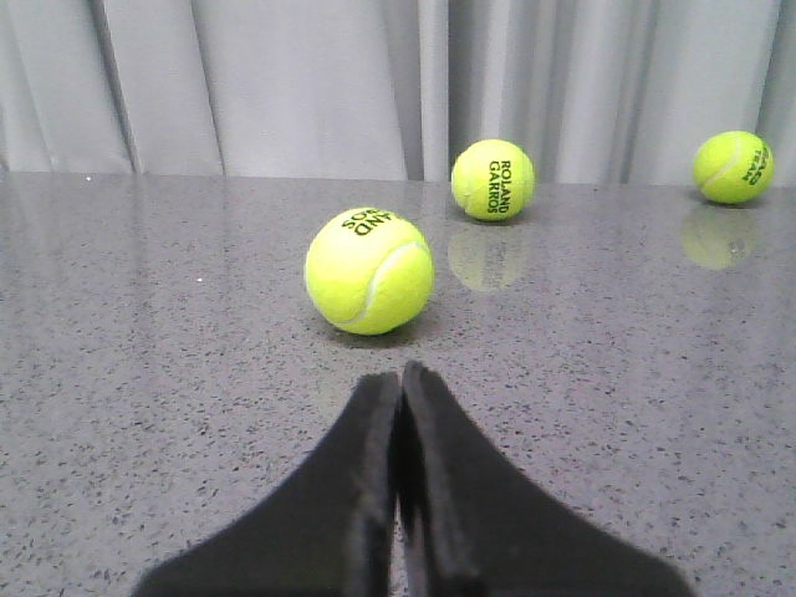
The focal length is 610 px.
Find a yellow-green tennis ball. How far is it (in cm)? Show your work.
Pixel: (370, 270)
Edge pixels: (311, 299), (426, 241)
Apparent span = √((426 - 311)² + (299 - 241)²) = 129 px
Real span ≈ 6.8 cm
Depth = focal length × real span / apparent span = 610 × 6.8 / 129 = 32.2 cm
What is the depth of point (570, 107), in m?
0.633
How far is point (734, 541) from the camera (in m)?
0.204
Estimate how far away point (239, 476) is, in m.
0.232
